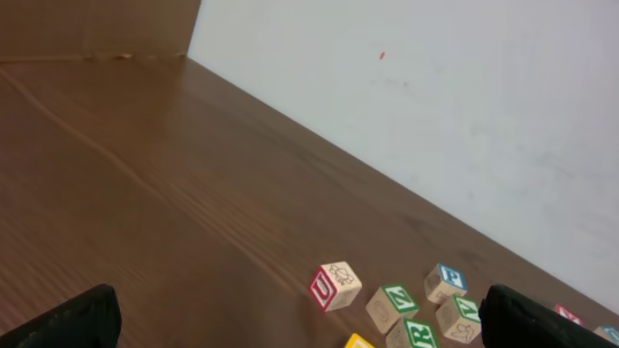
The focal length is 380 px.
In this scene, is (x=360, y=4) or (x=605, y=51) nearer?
(x=605, y=51)

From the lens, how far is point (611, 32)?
1.544 feet

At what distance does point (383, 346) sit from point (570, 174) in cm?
39.4

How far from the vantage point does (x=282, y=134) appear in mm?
603

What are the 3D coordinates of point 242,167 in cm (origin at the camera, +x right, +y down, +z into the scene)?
(-8.5, -0.8, 47.1)

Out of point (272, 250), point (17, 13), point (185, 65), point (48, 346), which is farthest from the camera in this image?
point (185, 65)

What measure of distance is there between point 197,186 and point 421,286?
0.885ft

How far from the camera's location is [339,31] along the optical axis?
0.60 metres

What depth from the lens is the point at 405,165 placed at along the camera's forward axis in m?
0.62

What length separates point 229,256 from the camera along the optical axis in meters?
0.34

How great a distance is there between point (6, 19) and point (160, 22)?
9.25 inches

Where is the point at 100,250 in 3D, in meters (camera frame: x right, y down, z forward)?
(-0.163, 0.060, 0.286)

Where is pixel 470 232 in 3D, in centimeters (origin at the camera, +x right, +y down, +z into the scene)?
(24.9, 9.0, 58.4)

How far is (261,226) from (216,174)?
9.0cm

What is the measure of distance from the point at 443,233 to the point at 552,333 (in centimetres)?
49.7

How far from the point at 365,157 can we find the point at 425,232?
172mm

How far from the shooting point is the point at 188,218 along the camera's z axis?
14.03 inches

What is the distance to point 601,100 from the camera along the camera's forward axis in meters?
0.49

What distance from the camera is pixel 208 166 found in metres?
0.44

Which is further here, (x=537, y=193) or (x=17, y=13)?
(x=537, y=193)

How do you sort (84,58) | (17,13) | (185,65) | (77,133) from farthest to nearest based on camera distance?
1. (185,65)
2. (84,58)
3. (17,13)
4. (77,133)

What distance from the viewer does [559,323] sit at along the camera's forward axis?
0.07 metres
